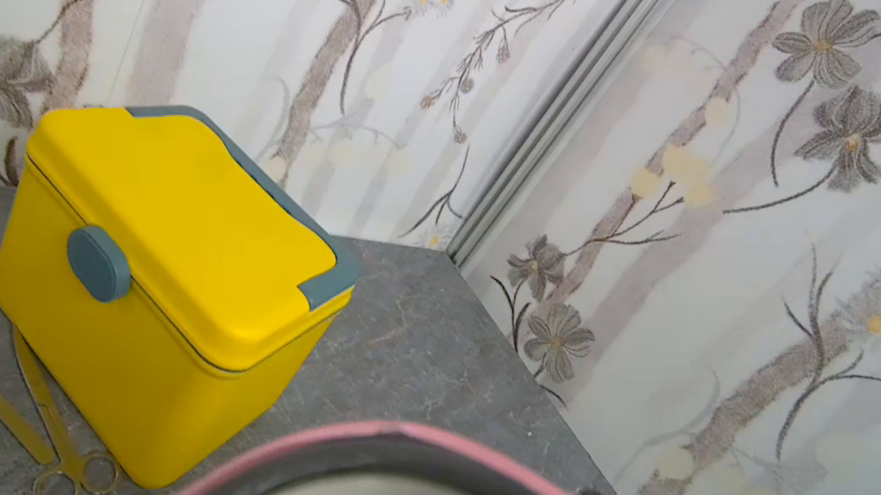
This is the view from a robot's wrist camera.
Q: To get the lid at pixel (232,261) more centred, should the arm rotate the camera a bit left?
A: yes
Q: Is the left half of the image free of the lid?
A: no
